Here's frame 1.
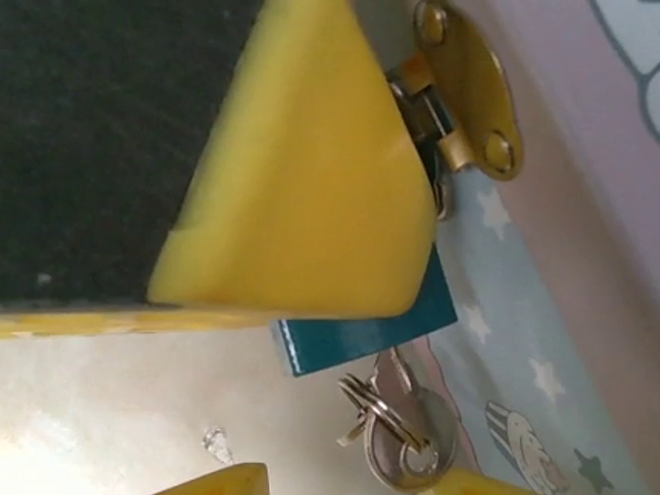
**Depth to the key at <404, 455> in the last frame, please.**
8.5 cm

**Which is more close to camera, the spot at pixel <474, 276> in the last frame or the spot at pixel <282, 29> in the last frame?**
the spot at pixel <282, 29> in the last frame

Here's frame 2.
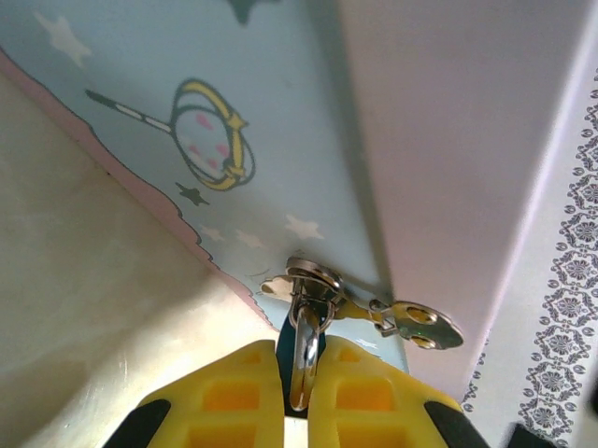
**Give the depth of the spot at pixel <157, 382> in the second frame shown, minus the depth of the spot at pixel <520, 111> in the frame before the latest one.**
4.1 cm

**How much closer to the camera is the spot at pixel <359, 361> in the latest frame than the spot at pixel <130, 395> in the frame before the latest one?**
6.9 cm

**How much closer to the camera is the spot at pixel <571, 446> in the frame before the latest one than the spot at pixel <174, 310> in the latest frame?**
2.5 cm

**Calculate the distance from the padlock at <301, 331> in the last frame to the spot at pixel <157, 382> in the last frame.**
5.1 cm

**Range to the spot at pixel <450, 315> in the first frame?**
8.1 cm

